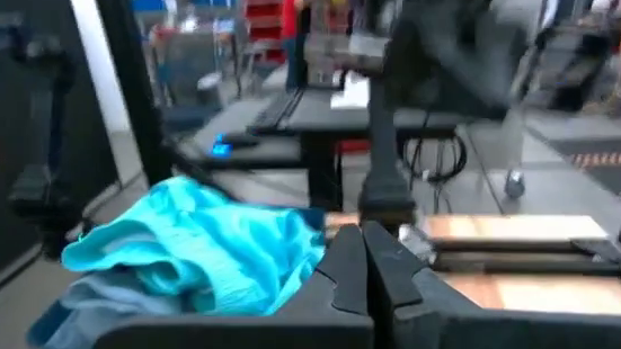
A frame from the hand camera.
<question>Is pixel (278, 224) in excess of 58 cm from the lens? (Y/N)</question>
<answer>N</answer>
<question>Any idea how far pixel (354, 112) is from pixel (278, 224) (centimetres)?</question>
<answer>~61.4 cm</answer>
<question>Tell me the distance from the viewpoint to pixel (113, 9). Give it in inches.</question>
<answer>~19.0 in</answer>
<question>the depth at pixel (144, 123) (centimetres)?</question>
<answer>~54.9 cm</answer>
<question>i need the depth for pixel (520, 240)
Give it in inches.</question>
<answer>~25.1 in</answer>
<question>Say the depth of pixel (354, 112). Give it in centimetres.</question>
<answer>~97.7 cm</answer>
